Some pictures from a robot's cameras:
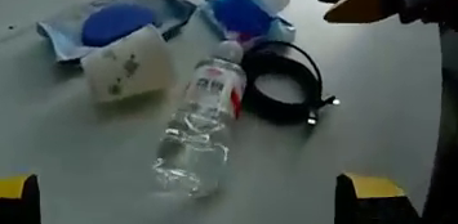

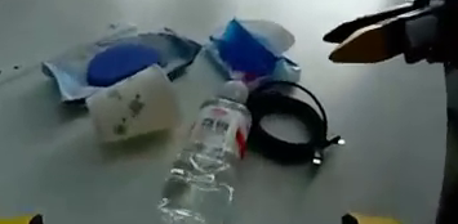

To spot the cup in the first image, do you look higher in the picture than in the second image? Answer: yes
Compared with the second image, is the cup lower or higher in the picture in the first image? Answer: higher
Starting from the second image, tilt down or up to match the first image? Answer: down
